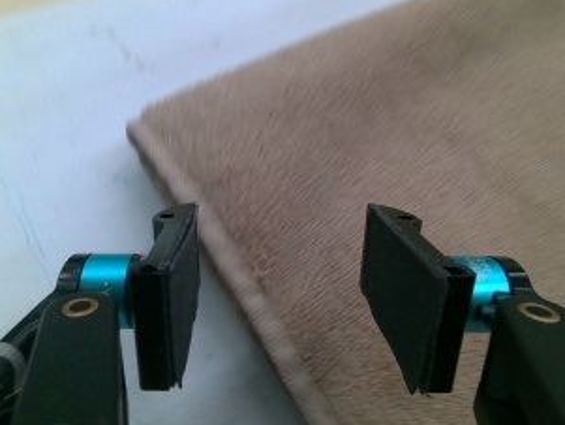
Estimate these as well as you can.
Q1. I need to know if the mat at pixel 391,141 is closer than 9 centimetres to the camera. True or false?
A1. false

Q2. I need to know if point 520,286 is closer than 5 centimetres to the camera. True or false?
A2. false

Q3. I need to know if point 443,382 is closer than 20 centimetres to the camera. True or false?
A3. true

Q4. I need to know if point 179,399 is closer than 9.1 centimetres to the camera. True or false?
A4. false

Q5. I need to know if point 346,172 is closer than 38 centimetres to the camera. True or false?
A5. true

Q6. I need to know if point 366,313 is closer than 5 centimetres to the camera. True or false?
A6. false

